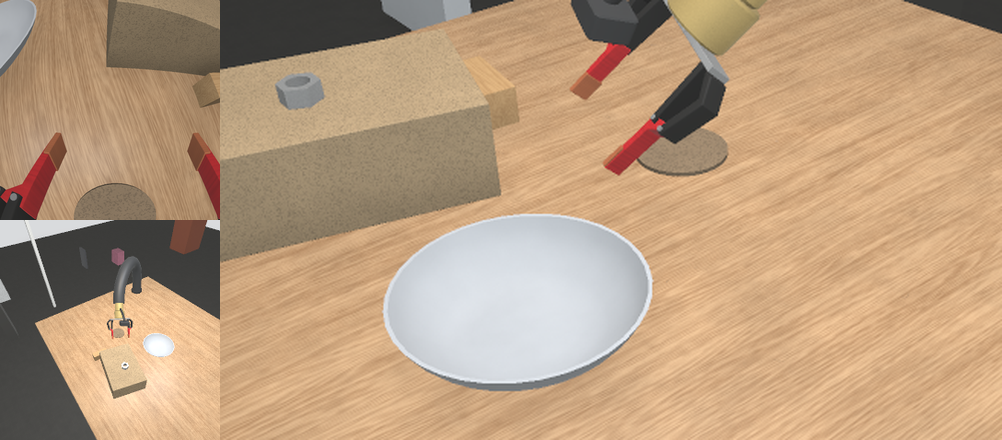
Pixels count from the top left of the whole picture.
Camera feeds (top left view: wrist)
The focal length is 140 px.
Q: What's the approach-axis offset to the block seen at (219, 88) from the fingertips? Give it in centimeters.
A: About 5.7 cm.
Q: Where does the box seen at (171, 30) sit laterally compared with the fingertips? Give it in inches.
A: Right by 1.6 in.
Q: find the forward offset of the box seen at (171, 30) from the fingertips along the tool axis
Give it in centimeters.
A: About 4.8 cm.
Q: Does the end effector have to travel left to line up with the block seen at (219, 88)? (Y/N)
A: N.
